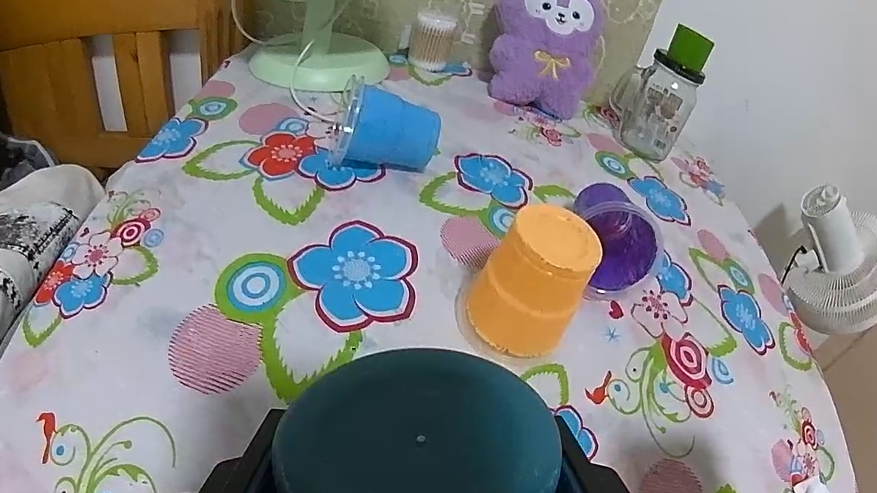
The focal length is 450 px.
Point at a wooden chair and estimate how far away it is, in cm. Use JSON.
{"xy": [93, 47], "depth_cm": 52.3}
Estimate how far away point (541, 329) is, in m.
0.252
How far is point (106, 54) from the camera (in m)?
0.536
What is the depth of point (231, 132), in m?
0.381
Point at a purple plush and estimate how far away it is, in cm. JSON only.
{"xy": [548, 36], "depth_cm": 45.8}
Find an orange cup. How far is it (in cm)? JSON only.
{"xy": [529, 281], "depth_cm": 23.3}
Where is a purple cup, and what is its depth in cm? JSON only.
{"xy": [621, 237], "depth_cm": 33.0}
